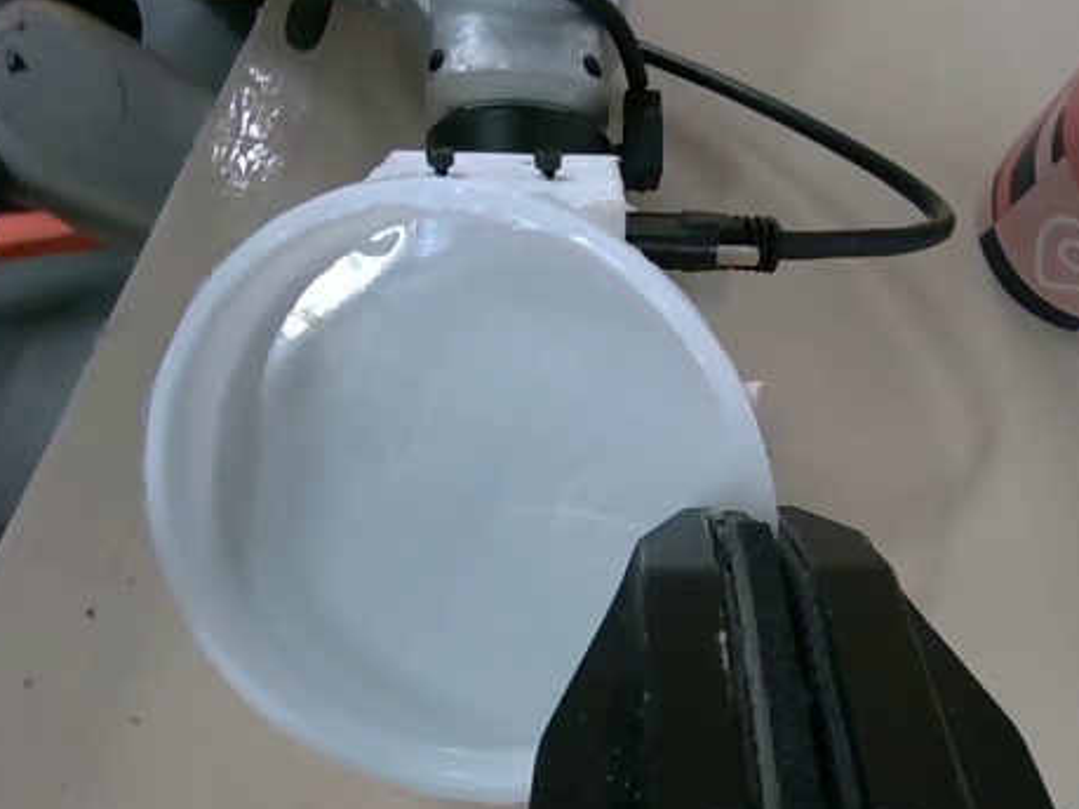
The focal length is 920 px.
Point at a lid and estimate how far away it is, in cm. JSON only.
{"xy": [452, 513], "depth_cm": 11.8}
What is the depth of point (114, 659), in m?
0.235
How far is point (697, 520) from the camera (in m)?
0.089
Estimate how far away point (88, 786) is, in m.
0.227
